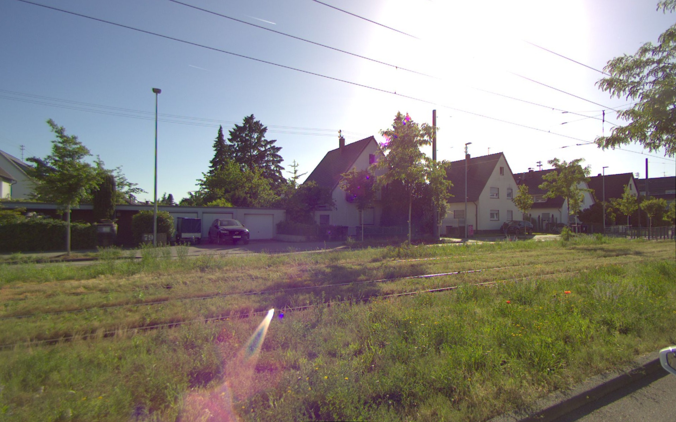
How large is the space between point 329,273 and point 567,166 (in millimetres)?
22616

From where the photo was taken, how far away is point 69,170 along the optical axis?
1446cm

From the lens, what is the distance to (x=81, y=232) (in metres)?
18.2

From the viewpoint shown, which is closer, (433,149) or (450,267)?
(450,267)

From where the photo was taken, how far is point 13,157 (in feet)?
173

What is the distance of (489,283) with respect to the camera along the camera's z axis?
22.8 ft

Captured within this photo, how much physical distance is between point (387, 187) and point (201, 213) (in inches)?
626

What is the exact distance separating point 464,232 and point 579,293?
2852cm

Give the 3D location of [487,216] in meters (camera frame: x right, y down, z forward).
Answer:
(18.11, 0.37, 42.63)

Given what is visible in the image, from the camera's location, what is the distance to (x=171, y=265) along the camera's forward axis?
957 centimetres

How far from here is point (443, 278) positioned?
7.79 m

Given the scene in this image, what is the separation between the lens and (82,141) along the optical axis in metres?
15.8

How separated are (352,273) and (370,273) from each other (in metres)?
0.47

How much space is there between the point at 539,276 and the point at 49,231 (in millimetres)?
21486

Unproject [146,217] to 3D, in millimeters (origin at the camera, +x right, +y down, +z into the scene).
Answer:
(-11069, 231, 19747)

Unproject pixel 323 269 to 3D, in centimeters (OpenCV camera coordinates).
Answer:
(-42, 137, 881)

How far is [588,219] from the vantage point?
45571 mm

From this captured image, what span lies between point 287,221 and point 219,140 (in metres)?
26.3

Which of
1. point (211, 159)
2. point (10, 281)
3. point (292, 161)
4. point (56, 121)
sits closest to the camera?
point (10, 281)

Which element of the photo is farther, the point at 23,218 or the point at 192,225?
the point at 192,225

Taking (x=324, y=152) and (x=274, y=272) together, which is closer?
(x=274, y=272)

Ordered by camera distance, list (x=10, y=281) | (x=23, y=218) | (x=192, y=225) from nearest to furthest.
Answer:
(x=10, y=281) → (x=23, y=218) → (x=192, y=225)

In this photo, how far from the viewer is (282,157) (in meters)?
75.5
